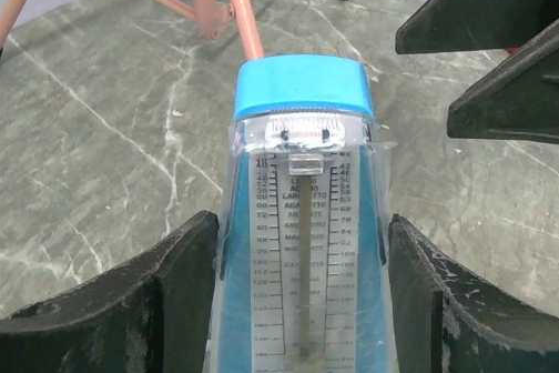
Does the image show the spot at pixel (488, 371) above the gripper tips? No.
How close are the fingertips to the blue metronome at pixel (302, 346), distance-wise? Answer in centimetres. 3.7 centimetres.
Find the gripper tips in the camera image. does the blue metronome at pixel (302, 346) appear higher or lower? Lower.
